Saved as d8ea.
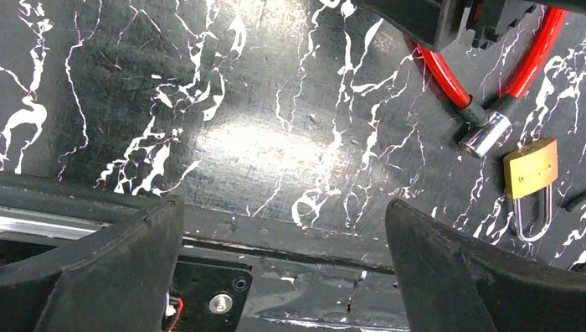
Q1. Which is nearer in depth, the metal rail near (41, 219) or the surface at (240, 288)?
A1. the metal rail near (41, 219)

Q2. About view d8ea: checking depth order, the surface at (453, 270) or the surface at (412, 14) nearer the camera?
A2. the surface at (453, 270)

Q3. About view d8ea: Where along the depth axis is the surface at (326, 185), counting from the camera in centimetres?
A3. about 32 cm

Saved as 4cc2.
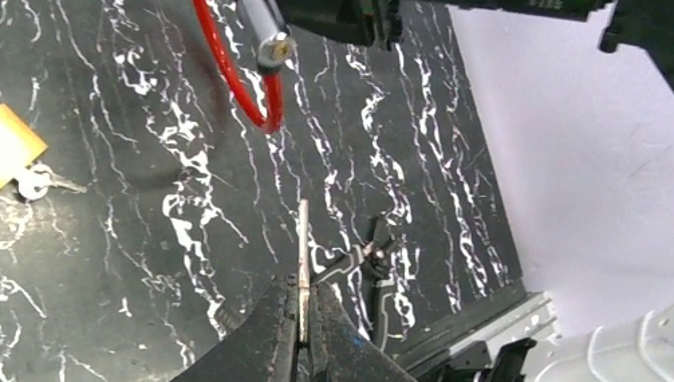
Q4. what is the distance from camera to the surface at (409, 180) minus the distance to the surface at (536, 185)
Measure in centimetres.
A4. about -12 cm

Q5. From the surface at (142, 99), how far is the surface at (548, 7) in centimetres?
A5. about 35 cm

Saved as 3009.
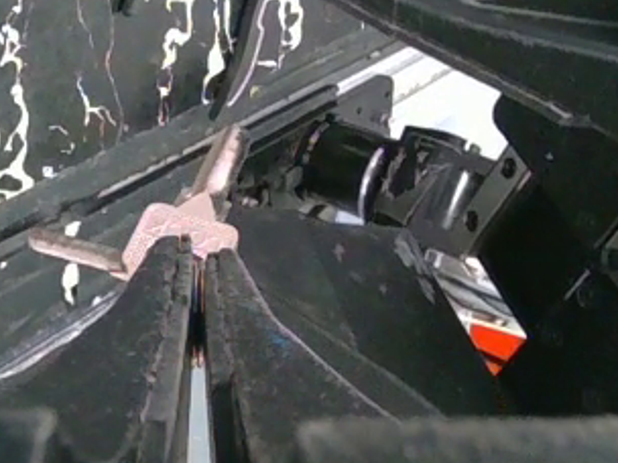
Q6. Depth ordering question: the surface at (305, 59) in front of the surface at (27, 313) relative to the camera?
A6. no

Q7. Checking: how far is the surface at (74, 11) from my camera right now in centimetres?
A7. about 43 cm

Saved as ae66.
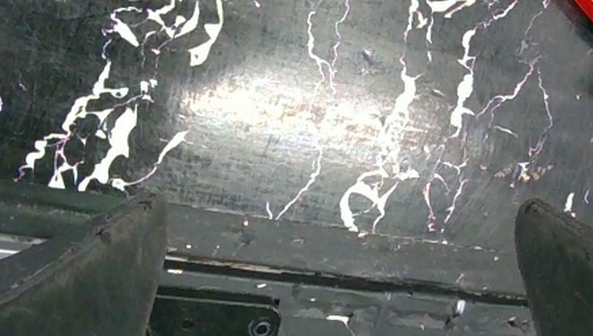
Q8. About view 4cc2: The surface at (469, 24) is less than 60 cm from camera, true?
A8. no

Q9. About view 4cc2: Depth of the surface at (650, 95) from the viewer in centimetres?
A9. about 74 cm

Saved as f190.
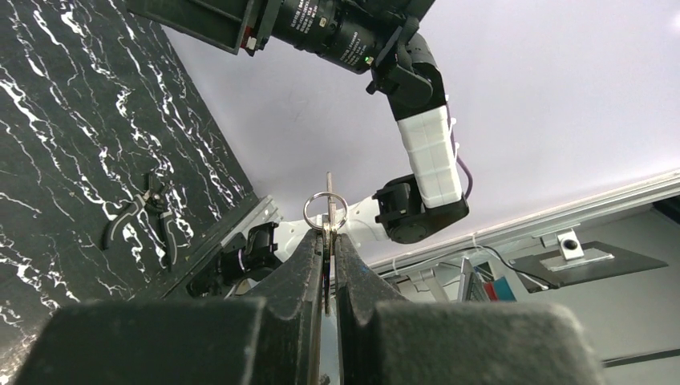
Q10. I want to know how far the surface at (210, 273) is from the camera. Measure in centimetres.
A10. about 64 cm

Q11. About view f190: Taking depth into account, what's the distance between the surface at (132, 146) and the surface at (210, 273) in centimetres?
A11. about 26 cm

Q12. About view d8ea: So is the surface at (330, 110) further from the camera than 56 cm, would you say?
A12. no

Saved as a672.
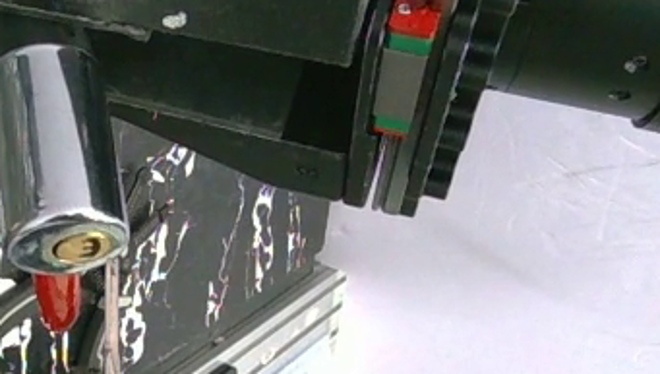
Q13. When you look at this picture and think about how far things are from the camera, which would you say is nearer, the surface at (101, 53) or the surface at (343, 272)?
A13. the surface at (101, 53)

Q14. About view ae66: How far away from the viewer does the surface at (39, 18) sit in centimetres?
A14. about 25 cm

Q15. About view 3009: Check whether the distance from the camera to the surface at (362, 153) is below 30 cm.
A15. no

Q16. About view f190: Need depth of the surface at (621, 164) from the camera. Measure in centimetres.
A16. about 72 cm

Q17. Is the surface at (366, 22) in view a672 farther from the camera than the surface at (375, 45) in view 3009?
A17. no

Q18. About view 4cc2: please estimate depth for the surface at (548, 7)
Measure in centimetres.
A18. about 32 cm

